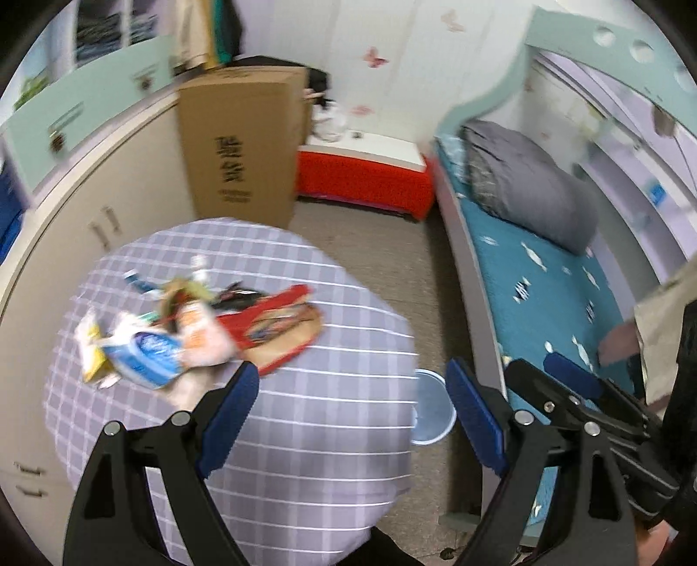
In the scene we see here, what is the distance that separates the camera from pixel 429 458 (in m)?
0.878

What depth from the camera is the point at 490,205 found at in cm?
106.2

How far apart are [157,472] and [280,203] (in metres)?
1.092

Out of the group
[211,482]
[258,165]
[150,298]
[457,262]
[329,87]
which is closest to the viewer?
[211,482]

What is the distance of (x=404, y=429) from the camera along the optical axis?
29.6 centimetres

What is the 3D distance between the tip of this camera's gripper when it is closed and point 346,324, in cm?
23.4

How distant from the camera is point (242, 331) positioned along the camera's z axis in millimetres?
275

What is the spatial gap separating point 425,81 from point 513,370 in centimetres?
162.3

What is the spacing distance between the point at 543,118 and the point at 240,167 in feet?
6.020

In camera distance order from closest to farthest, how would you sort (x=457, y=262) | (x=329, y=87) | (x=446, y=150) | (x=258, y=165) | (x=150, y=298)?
(x=150, y=298) < (x=258, y=165) < (x=457, y=262) < (x=329, y=87) < (x=446, y=150)

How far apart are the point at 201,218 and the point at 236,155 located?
428mm

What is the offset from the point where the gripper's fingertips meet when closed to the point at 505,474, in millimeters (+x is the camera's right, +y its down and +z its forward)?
(42, 15, -80)

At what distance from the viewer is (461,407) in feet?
0.301

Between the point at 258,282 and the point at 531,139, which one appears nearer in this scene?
the point at 258,282

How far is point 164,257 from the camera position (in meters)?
0.368

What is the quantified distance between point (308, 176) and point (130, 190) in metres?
0.930

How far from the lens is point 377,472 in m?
0.262

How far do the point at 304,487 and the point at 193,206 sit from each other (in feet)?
4.155

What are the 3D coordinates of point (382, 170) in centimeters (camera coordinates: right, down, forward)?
(17.0, -63.2, 130.6)

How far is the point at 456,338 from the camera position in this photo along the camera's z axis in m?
1.205

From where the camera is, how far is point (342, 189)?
1.414 m

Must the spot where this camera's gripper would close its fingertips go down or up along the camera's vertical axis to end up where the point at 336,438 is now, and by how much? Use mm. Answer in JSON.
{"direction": "down", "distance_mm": 137}

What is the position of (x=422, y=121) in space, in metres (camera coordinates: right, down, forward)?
(0.438, -1.034, 1.354)

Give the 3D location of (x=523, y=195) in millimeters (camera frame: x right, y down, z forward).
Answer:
(792, -437, 980)

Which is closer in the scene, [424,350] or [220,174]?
[220,174]

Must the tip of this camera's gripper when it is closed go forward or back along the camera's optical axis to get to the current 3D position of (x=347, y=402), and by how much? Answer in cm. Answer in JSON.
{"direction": "forward", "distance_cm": 17.6}
